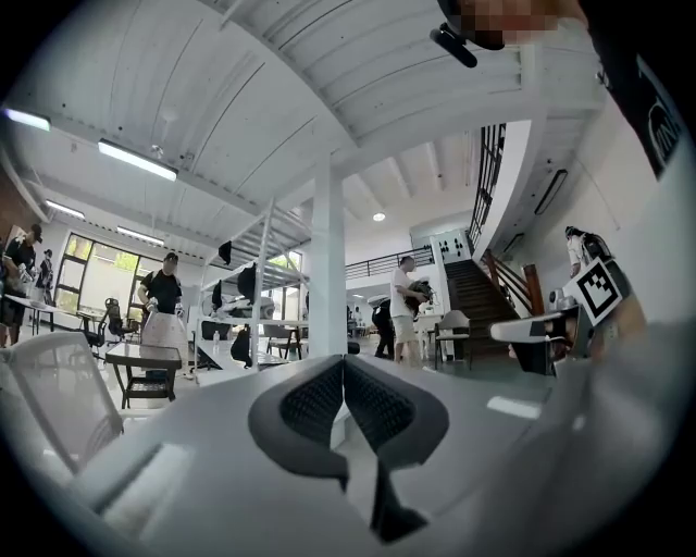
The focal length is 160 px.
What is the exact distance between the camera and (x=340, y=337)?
125.0cm

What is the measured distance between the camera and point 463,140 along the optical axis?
3.248 meters

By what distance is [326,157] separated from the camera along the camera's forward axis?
1.725 meters

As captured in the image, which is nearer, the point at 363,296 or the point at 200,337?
the point at 200,337

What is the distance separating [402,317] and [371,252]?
5581mm

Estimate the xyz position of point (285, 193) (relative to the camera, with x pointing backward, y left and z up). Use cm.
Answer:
(-209.0, 79.7, 114.6)

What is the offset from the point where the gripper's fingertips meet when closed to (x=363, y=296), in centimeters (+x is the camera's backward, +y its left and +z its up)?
(-729.6, -96.1, -93.8)

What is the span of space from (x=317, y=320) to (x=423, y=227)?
656.5 centimetres

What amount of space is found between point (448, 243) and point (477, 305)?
2.966 m

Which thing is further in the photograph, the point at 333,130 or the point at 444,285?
the point at 444,285

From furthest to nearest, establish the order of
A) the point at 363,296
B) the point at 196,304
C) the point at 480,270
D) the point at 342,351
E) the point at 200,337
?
1. the point at 363,296
2. the point at 480,270
3. the point at 196,304
4. the point at 200,337
5. the point at 342,351

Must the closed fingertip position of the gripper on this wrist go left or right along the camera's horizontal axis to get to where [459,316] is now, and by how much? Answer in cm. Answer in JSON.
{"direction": "right", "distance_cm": 174.3}

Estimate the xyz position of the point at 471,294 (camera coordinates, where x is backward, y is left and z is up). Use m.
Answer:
(-3.902, -3.621, -0.548)

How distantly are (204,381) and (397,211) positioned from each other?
7.475m

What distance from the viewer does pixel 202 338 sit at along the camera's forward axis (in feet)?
6.900

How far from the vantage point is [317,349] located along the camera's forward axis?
1.170 metres

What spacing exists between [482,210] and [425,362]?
429.2 centimetres

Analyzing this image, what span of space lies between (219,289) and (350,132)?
2.105m

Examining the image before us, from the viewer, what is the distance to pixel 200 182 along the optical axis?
1.709 meters

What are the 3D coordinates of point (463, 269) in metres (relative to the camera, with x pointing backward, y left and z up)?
(-4.798, -4.090, 0.188)

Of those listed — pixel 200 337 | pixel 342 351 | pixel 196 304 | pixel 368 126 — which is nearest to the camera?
pixel 342 351

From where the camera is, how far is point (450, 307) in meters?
2.367

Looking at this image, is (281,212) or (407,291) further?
(407,291)

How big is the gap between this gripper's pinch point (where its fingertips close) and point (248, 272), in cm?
109.1

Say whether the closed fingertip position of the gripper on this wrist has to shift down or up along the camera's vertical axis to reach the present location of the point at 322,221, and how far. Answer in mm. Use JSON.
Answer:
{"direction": "up", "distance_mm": 550}

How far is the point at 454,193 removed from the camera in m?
5.437

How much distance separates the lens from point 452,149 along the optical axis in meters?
3.613
